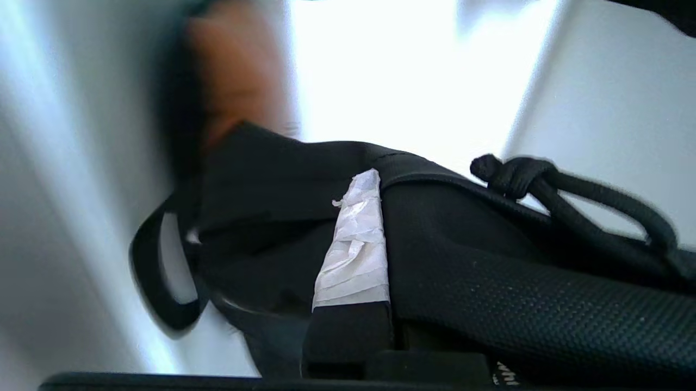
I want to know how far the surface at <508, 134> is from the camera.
92.7 cm.
